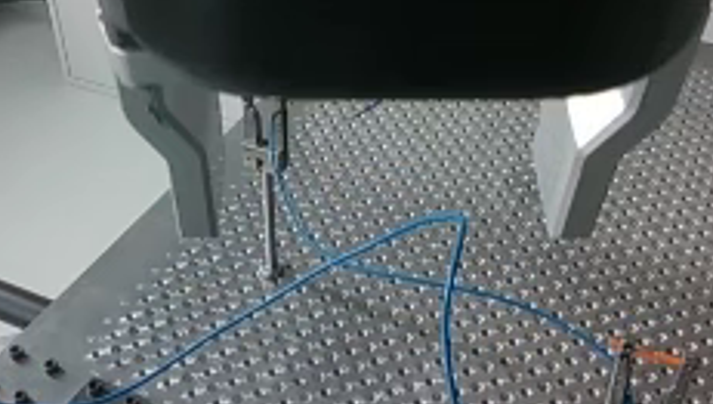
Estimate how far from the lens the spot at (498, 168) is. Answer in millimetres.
847 mm.
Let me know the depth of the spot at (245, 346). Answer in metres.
0.671 m.
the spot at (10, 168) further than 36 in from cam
Yep.
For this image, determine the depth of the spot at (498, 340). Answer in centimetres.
68.2 cm.
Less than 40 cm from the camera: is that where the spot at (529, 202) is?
Nope.
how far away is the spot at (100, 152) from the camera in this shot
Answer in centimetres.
205.6 cm.
